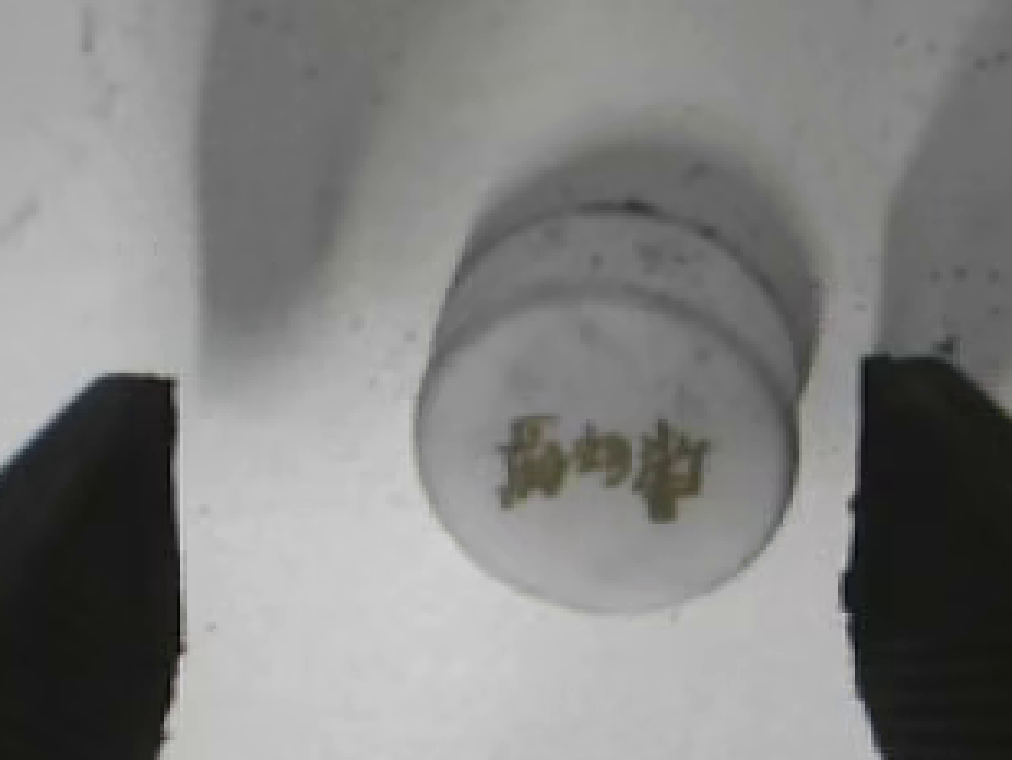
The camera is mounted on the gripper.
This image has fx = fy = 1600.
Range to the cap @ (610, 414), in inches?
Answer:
Approx. 4.4 in.
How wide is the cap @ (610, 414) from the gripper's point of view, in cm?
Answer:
Approx. 2.7 cm.
